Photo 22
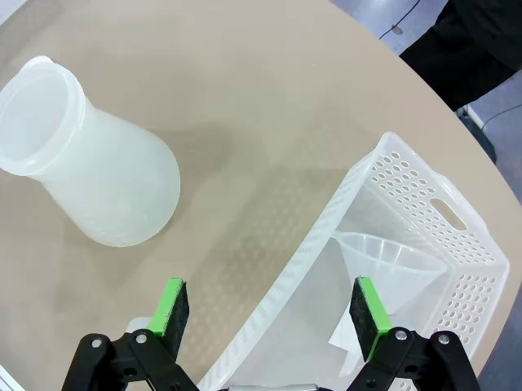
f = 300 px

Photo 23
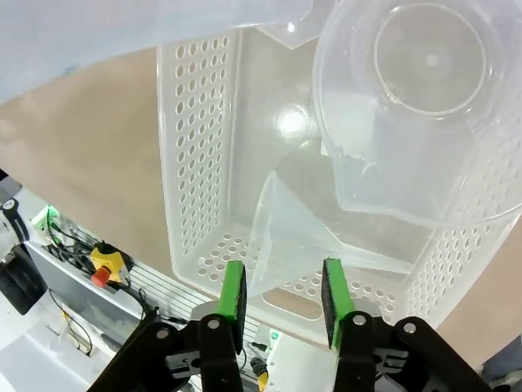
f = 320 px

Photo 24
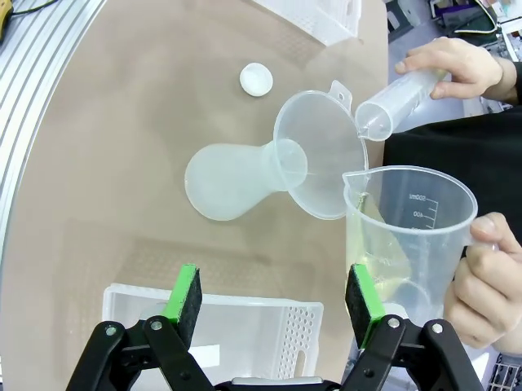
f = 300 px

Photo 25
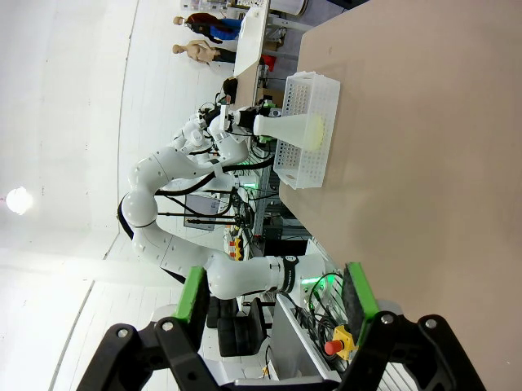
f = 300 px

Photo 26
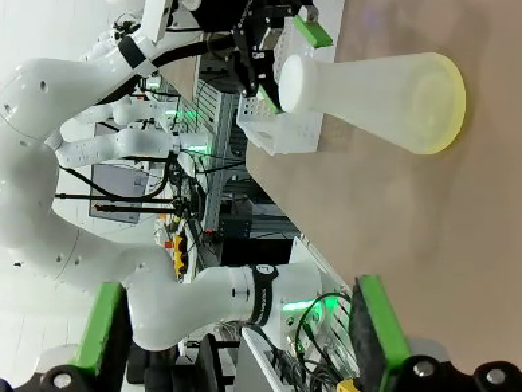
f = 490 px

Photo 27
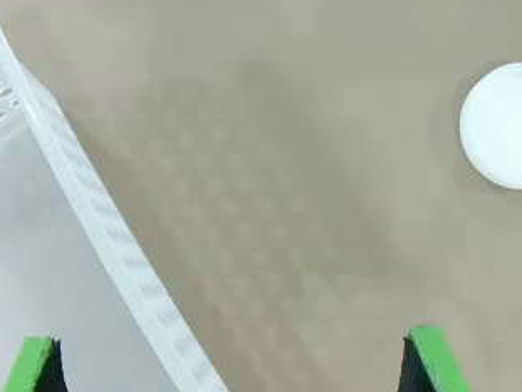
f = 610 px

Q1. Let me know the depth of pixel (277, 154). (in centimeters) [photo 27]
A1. Looking through the camera, pixel (277, 154) is about 25.4 centimetres away.

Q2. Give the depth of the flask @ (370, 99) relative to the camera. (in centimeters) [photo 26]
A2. The distance between the camera and the flask @ (370, 99) comes out to 40.7 centimetres.

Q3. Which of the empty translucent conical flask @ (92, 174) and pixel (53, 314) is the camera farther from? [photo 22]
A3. Of the empty translucent conical flask @ (92, 174) and pixel (53, 314), the more distant from the viewpoint is pixel (53, 314).

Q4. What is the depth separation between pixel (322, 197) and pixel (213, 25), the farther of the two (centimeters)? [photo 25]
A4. With pixel (322, 197) set to zero depth, pixel (213, 25) sits at 241.0 centimetres.

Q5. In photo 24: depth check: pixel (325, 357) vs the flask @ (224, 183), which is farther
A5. Of the pair pixel (325, 357) and the flask @ (224, 183), the one farther out is pixel (325, 357).

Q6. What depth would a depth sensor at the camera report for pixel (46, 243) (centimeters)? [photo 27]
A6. Pixel (46, 243) sits 25.4 centimetres from the camera.

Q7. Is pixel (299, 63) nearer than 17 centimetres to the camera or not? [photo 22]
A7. no

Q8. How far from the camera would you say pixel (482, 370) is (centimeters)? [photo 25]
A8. The distance from the camera to pixel (482, 370) is 24.4 centimetres.

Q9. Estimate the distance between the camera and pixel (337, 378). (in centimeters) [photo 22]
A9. In camera coordinates, pixel (337, 378) has a depth of 25.7 centimetres.

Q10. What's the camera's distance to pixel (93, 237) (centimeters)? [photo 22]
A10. Relative to the camera, pixel (93, 237) sits at a depth of 21.8 centimetres.

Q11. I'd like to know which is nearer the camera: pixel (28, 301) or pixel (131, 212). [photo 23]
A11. Looking at pixel (28, 301) and pixel (131, 212), what sits nearer the lens is pixel (131, 212).

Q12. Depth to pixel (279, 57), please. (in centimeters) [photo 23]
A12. Pixel (279, 57) has a depth from the camera of 21.7 centimetres.

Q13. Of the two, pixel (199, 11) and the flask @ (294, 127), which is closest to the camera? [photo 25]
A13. Measured from the camera, the closer of pixel (199, 11) and the flask @ (294, 127) is the flask @ (294, 127).

